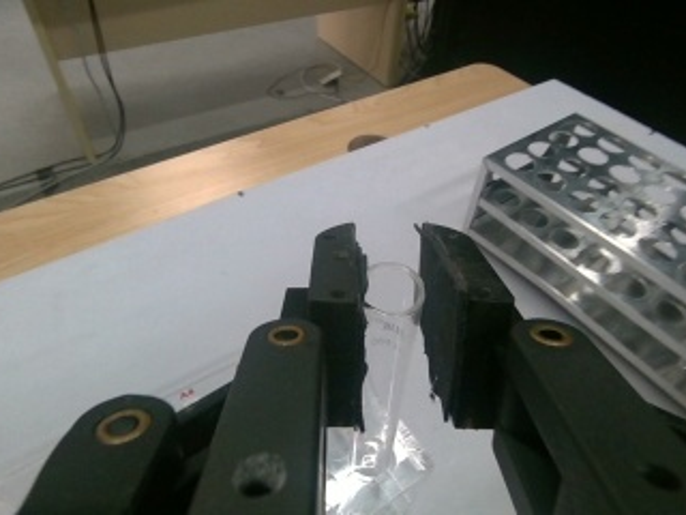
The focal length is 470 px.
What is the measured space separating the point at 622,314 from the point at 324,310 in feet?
0.87

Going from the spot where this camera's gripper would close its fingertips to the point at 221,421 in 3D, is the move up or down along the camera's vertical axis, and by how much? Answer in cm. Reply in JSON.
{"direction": "down", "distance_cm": 1.7}

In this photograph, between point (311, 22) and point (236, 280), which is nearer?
point (236, 280)

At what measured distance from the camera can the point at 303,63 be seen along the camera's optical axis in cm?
203.4

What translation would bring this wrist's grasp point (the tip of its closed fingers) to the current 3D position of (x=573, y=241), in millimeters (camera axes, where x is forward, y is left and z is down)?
(181, -136, -12)

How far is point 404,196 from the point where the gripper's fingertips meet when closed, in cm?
28.0

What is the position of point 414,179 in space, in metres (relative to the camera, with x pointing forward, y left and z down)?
(0.400, -0.061, -0.067)

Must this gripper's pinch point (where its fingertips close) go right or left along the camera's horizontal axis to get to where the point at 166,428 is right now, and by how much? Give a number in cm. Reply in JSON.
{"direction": "left", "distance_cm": 3.1}

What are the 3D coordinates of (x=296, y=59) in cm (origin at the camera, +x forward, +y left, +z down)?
(206.4, 20.5, -88.2)

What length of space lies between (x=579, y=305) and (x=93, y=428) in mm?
296

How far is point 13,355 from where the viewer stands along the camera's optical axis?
270mm

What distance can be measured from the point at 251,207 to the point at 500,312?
0.31 m

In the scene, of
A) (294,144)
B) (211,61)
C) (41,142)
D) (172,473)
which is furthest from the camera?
(211,61)

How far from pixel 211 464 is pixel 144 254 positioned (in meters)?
0.31

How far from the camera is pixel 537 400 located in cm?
6.3

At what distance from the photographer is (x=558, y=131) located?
12.78 inches

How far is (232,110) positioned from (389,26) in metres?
0.66

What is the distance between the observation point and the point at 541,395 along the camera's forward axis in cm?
6.2

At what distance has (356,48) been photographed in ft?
6.48

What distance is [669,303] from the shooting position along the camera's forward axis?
0.851 feet

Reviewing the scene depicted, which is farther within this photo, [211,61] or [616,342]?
[211,61]

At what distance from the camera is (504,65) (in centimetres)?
124.0

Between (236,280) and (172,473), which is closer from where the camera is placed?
(172,473)

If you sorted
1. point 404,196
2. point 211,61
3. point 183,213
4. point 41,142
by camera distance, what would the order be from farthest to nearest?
point 211,61
point 41,142
point 404,196
point 183,213

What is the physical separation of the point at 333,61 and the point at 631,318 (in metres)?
2.02

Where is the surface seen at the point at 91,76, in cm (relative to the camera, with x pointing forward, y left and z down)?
(169.4, 92.6, -66.6)

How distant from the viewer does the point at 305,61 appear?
6.711ft
